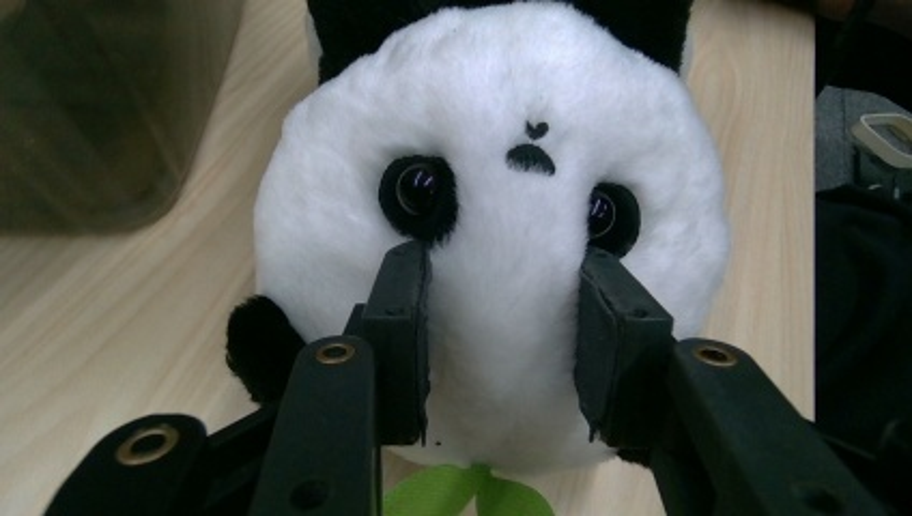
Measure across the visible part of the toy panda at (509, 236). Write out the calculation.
True size ≈ 10.7 cm
Opposite edges: (257, 236), (725, 236)
Size in pixels = 725 − 257 = 468 px
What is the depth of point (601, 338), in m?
0.08
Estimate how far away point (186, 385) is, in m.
0.17
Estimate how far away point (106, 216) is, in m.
0.18
